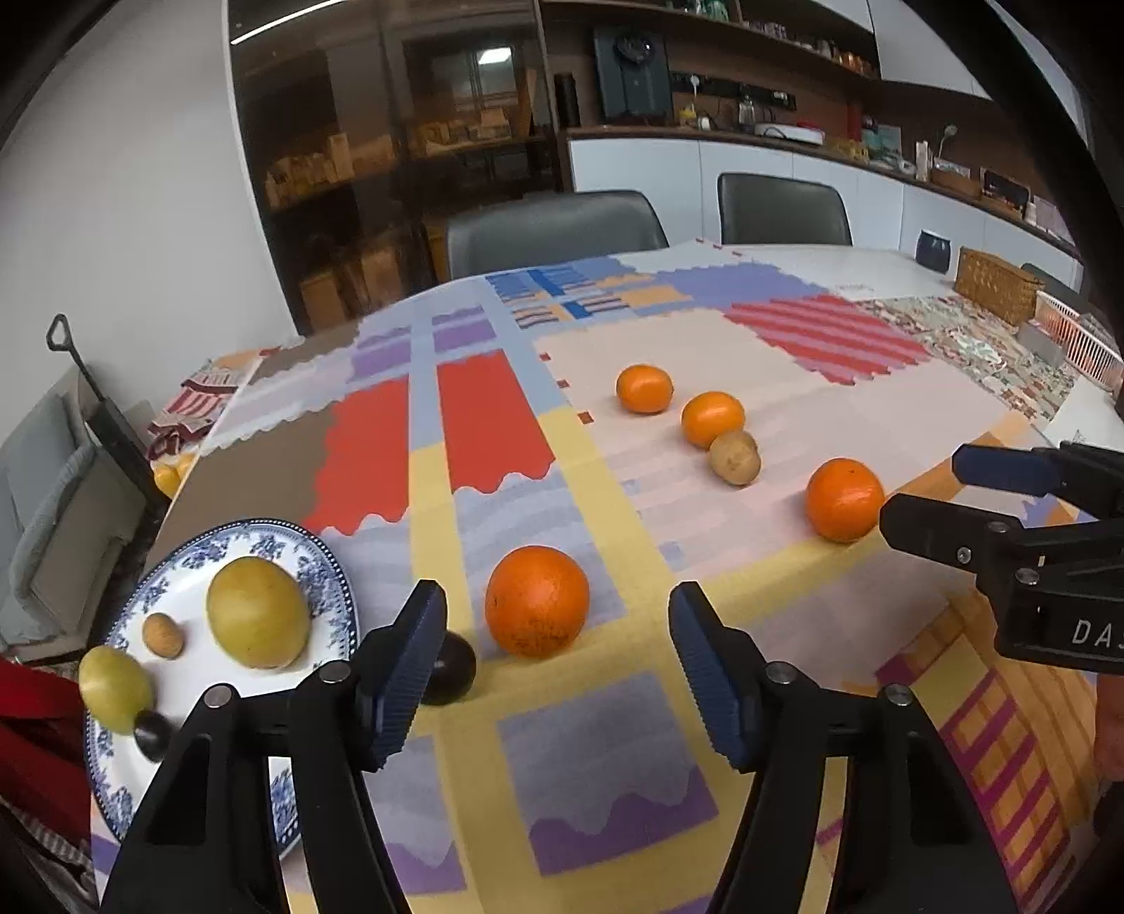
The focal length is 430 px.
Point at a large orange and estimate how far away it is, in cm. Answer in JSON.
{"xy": [536, 602], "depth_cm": 13.8}
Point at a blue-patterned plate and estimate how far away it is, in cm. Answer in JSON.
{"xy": [331, 584], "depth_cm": 17.7}
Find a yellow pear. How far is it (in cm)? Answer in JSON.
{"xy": [258, 612], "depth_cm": 13.6}
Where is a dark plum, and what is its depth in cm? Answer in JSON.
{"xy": [450, 668], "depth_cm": 13.8}
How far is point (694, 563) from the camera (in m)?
0.180
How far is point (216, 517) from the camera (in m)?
0.246
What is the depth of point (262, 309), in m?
1.183
